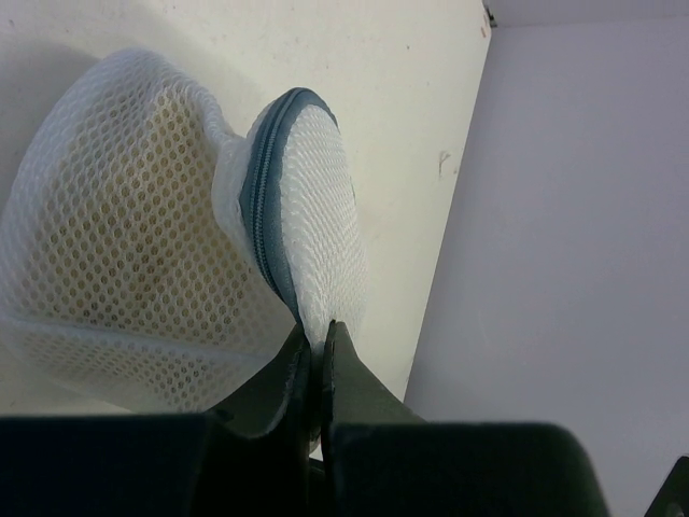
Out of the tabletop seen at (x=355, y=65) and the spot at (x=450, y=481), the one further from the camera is the tabletop seen at (x=355, y=65).
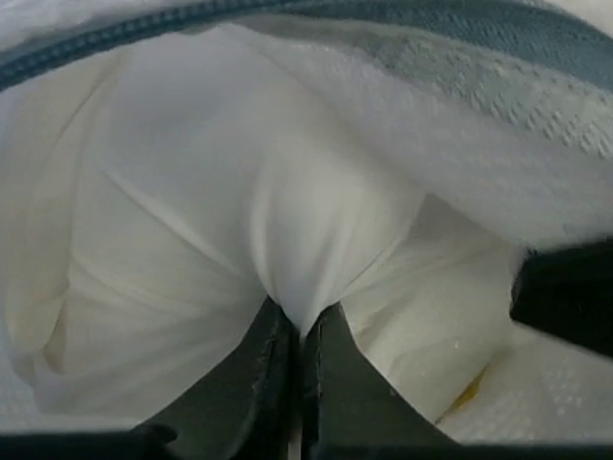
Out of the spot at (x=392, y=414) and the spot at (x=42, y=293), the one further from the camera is the spot at (x=42, y=293).
